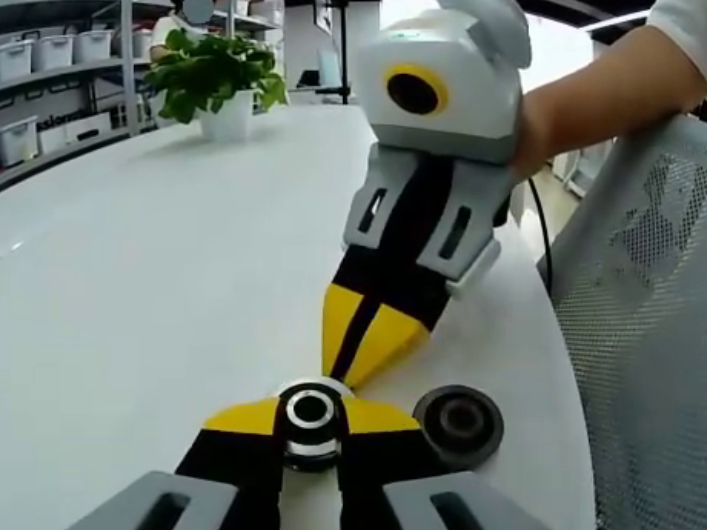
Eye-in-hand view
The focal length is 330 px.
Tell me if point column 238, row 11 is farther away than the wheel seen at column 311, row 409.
yes

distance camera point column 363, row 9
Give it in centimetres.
approximately 444.2 centimetres

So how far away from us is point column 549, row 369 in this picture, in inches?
approximately 6.5 inches

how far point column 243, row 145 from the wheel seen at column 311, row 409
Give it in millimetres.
approximately 676 millimetres

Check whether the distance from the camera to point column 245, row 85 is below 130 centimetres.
yes

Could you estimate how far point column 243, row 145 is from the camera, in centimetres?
approximately 67.0 centimetres

